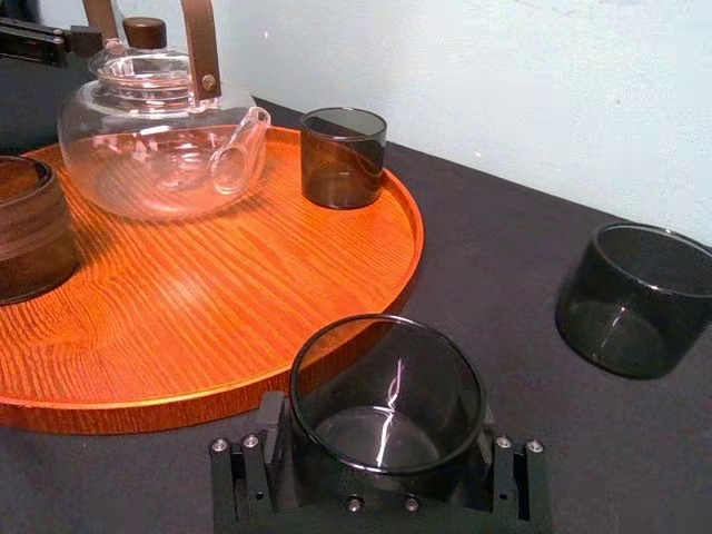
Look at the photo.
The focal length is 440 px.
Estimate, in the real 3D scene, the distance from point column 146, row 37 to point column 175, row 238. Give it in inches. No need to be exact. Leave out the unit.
5
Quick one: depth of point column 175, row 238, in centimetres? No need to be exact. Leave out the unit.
30
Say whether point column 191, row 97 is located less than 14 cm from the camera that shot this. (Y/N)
N
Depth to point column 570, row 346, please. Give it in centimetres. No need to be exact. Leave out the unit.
25
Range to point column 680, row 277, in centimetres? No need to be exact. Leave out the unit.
25
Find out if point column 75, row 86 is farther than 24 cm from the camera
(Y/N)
Y
